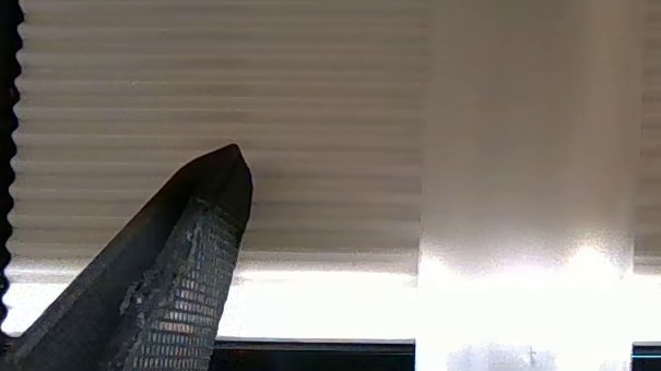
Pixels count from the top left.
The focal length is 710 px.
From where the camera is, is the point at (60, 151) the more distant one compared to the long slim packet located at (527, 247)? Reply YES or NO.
YES
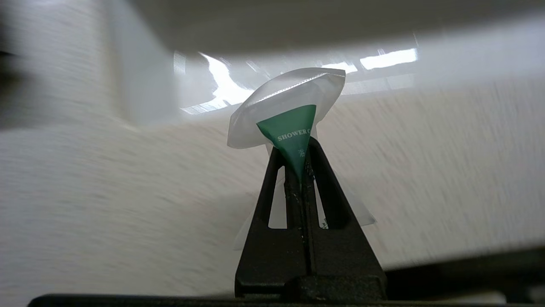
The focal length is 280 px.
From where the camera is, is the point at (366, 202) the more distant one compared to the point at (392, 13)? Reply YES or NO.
NO
